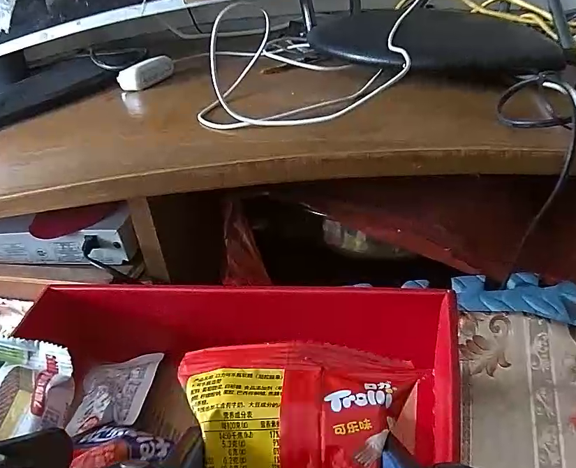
The range from the camera to the surface at (324, 100) is 15.6 inches.
The distance between the camera and the surface at (156, 304) comes out to 13.2 inches.
In camera coordinates, the surface at (35, 163) has a depth of 15.9 inches.
Along the depth axis, the surface at (62, 6) lies beyond the surface at (507, 130) by 7.5 inches.
The surface at (507, 130) lies at a distance from the surface at (156, 304) of about 10.2 inches.
The distance from the camera to the surface at (307, 69) is 18.6 inches.
